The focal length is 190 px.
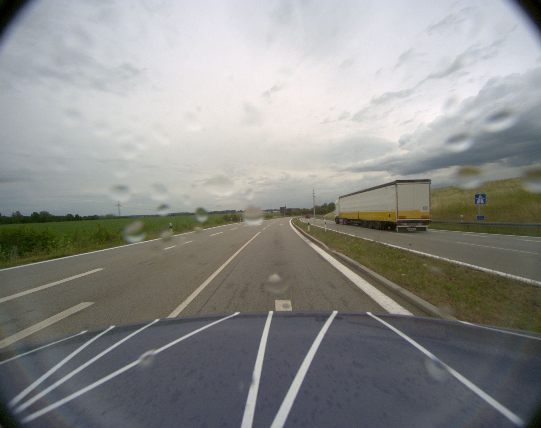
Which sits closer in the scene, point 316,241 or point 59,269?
point 59,269

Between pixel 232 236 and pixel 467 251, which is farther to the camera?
pixel 232 236

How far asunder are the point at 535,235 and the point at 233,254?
18.3 m

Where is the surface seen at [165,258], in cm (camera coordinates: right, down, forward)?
(-417, 167, 746)

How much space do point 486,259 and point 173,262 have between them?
35.1ft

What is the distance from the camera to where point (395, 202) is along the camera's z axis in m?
14.7

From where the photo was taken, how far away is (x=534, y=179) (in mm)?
29031

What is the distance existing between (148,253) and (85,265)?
6.85 ft

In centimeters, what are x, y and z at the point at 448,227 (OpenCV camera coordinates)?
(1761, 113, 1889)

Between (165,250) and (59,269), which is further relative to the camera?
(165,250)

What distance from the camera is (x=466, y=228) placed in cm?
1631

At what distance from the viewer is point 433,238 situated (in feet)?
38.5

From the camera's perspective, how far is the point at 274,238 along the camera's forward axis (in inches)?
509

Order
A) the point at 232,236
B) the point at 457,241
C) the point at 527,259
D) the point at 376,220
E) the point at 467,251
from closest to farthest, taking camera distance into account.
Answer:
the point at 527,259, the point at 467,251, the point at 457,241, the point at 232,236, the point at 376,220

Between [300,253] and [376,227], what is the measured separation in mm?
12932

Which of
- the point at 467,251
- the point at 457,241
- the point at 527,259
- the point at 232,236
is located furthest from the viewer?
the point at 232,236

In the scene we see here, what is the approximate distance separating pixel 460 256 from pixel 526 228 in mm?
10535

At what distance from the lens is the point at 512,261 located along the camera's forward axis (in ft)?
19.5

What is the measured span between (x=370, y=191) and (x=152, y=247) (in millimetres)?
18596

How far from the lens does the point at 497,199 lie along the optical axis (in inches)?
917

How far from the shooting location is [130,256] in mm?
8173

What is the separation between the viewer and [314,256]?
737 centimetres

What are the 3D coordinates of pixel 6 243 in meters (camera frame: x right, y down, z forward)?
(-13.09, 1.37, 9.39)
